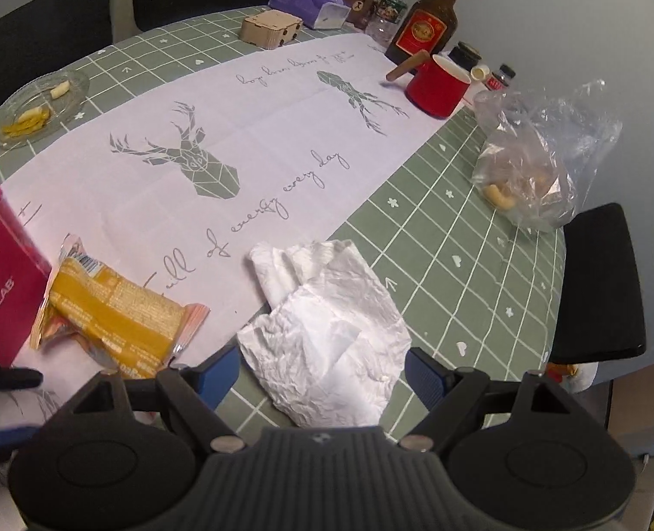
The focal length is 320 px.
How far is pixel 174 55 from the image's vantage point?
36.1cm

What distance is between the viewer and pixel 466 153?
1.588 ft

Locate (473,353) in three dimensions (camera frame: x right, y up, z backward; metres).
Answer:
(0.151, -0.090, -0.300)

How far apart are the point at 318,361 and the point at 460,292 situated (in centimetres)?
20.0

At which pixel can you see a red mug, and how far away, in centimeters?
(437, 91), 45.6 centimeters

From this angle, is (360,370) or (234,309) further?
(234,309)

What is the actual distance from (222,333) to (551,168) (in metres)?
0.45

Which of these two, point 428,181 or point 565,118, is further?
point 565,118

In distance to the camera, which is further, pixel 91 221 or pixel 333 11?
pixel 333 11

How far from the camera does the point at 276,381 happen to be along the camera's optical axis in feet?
0.66

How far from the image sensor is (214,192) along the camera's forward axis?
0.28 metres

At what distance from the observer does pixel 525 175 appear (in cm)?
37.5

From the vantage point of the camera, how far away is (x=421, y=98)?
1.570 ft

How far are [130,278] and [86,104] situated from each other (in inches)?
10.05

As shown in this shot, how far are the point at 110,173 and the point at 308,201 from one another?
20.1cm

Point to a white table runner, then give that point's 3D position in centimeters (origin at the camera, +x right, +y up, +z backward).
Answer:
(259,128), at (-7.6, 15.7, -33.9)

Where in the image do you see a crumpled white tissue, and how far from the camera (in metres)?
[328, 325], 0.214 metres

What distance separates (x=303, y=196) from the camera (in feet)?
1.03

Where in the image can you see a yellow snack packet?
(112,312)

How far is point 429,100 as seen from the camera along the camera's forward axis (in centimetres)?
47.4

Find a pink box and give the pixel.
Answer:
[5, 278]

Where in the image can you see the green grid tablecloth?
(457, 226)

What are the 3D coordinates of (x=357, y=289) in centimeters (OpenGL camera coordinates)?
(2.2, -1.7, -22.9)
